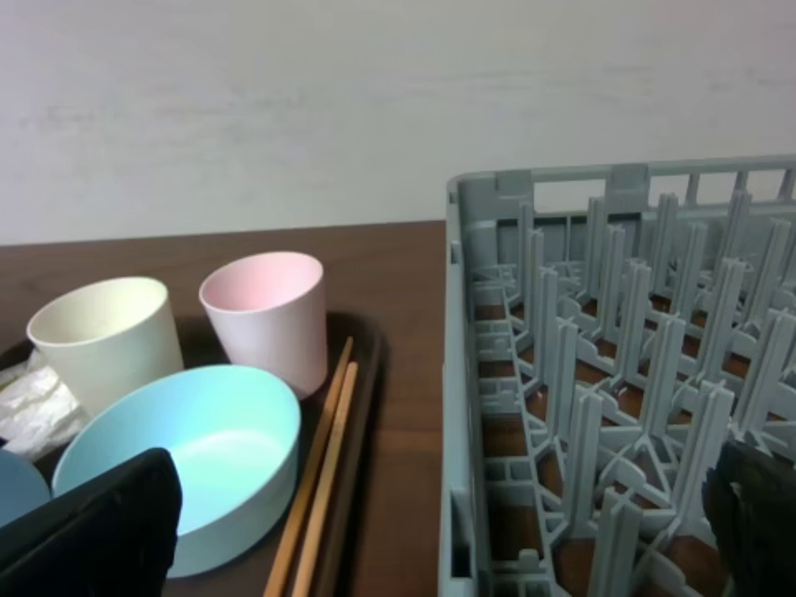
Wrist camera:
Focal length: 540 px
How far should the hand move laterally to line up with the white cup @ x=116, y=354, in centimeters? I'd say 18.2 cm left.
Is the light-blue bowl @ x=216, y=413 still farther away than 41 cm along the line the tool tip is pointing? Yes or no? no
How far sideways must you move the gripper to be aligned with the pink cup @ x=264, y=291, in centimeters? About 12.1 cm left.
Along the gripper's forward direction, how far do the fingertips have left to the white cup @ x=116, y=354, in centimeters? 19.1 cm ahead.
What lateral offset separates the light-blue bowl @ x=216, y=413 from the gripper's fingertips, in centimeters? 13.7 cm left, roughly.
